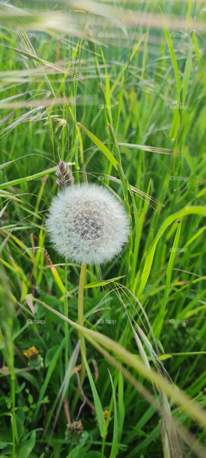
Measured side to side, is the dandelion seed larger than 8 centimeters? (yes/no)
Answer: no
how far apart the dandelion seed near (87, 224) and the dandelion stem near (79, 334)
[centimetres] A rough figure will do. Leave out the unit.
Answer: 6
How far away does the dandelion seed sit from the point where this was shot, in centimetres? A rough figure will do. Leave out the unit.
Answer: 19
From this vantage point, how far off is the dandelion stem near (79, 334), in centimetres? A rough figure will do. Leave out the unit.
Answer: 21
